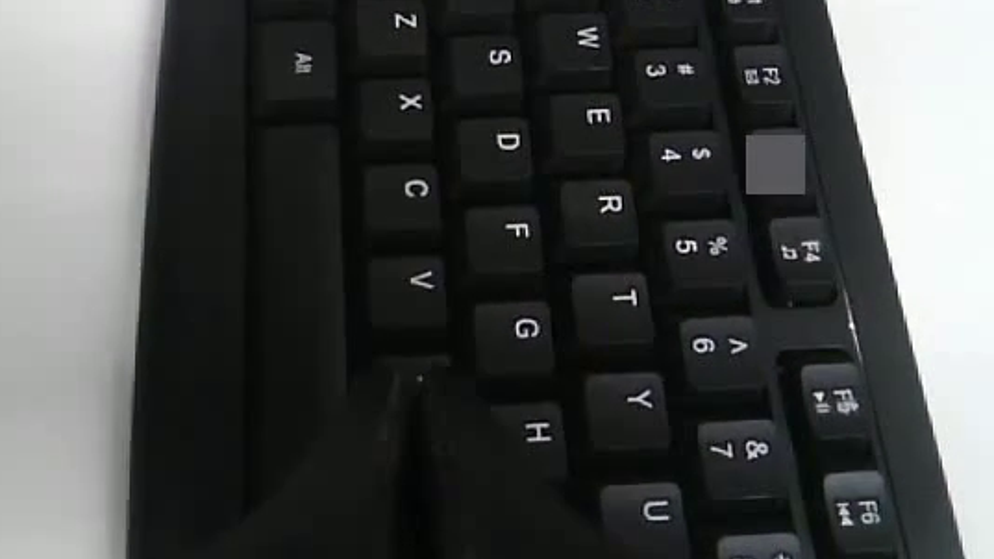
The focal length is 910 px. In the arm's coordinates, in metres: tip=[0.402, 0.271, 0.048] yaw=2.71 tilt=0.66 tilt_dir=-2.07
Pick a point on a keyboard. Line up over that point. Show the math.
Keyboard: at (502, 110)
Where the gripper would land: (391, 489)
Error right in the picture ≈ 0.022 m
Error up in the picture ≈ 0.075 m
Picture right, in the arm's axes = (cos(yaw), sin(yaw)) = (cos(2.71), sin(2.71)) = (-0.908, 0.418)
Picture up, in the arm's axes = (-sin(yaw), cos(yaw)) = (-0.418, -0.908)
Move = error right · picture right + error up · picture up = 0.022 · (-0.908, 0.418) + 0.075 · (-0.418, -0.908) = (-0.051, -0.059) m
New position = tip + move = (0.402, 0.271) + (-0.051, -0.059) = (0.351, 0.212) m
Distance to move = √((-0.051)² + (-0.059)²) = 0.078 m
Lined up before moving (within 0.02 m)? 0.078 ≥ 0.02, so no
